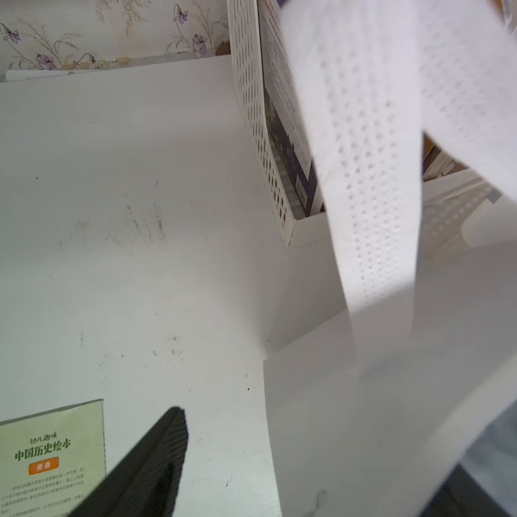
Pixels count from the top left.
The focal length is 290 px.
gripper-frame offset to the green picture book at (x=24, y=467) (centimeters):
left by 28.0, then down by 24.0, then forward by 11.7
